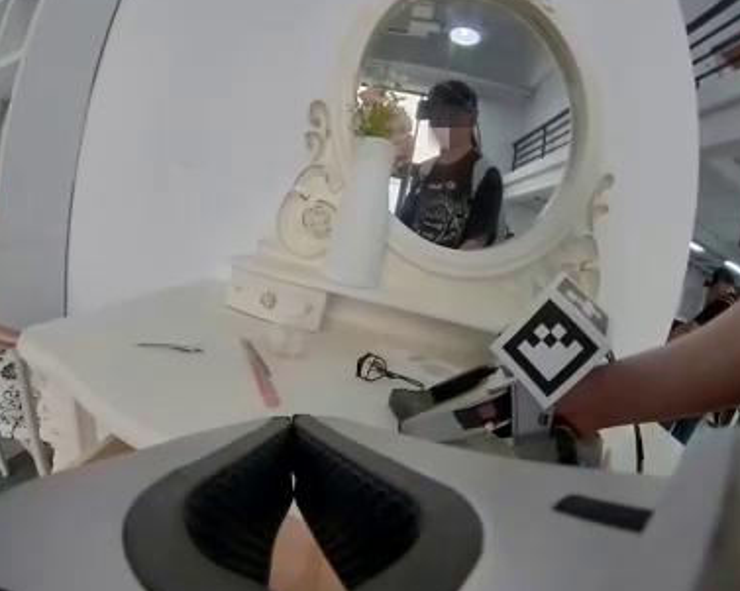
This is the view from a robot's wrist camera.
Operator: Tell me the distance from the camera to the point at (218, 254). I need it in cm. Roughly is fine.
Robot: about 59 centimeters
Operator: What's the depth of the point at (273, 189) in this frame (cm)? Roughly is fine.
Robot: about 55 centimeters
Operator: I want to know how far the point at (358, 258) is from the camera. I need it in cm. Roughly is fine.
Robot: about 47 centimeters
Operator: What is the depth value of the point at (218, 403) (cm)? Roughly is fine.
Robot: about 24 centimeters
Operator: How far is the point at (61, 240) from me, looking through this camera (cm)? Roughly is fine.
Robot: about 57 centimeters
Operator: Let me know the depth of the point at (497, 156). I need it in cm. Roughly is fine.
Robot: about 56 centimeters
